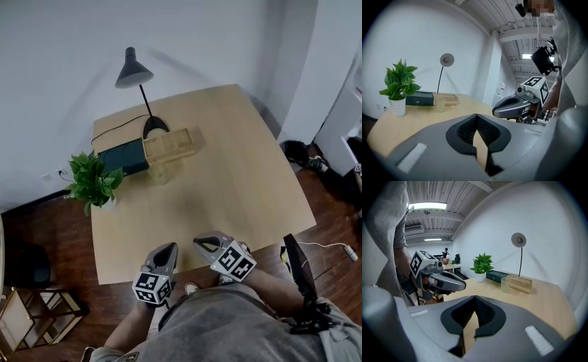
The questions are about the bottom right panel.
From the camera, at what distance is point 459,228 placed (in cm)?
228.3

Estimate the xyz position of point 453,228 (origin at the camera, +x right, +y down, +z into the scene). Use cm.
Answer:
(-146.3, -276.8, 285.0)

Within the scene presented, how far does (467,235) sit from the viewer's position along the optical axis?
1787mm

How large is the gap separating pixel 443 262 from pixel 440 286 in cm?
134.9

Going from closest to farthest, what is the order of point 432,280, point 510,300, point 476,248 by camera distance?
point 432,280, point 510,300, point 476,248

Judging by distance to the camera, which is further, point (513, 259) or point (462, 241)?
point (462, 241)

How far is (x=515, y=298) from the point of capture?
277 millimetres

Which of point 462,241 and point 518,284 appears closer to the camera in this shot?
point 518,284

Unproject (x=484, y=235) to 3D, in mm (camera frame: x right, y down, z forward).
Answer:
(221, -840, 1133)

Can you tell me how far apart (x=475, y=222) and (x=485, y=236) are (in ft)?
2.203

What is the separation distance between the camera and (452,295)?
0.340 metres

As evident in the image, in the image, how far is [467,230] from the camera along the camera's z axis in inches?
66.92

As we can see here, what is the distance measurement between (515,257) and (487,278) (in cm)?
57.3

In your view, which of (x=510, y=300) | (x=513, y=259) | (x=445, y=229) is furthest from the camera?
(x=445, y=229)

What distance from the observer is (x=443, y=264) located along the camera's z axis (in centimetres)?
124.9

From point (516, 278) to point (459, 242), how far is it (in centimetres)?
289.1

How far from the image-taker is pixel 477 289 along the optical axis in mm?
411

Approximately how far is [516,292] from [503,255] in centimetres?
71.4

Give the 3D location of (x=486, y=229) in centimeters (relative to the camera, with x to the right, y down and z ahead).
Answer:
(26.1, -93.8, 104.0)

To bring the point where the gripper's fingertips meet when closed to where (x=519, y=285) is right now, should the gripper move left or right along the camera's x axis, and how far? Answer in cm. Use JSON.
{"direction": "right", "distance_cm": 34.9}

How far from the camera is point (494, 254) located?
40.12 inches

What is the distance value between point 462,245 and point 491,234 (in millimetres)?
1601

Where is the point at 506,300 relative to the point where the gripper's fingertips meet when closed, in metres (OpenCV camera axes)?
(0.201, 0.131, 0.174)

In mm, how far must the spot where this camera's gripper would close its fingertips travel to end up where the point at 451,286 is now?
64

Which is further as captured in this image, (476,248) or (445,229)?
(445,229)

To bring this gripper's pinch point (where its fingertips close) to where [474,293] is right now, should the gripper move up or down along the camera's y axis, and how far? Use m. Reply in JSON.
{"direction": "down", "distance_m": 0.110}

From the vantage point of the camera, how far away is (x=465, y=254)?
2.116 meters
